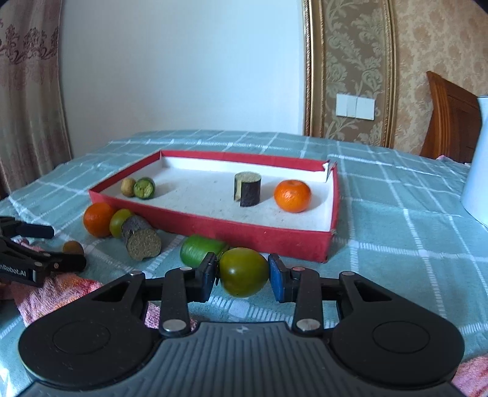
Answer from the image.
Q: Give me the width of the small orange at (292, 194), please. Use mm. Format: JSON
A: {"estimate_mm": 44}
Q: What's the distance to the cut green fruit at (145, 188) from the camera position? Use mm. Format: JSON
A: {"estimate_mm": 301}
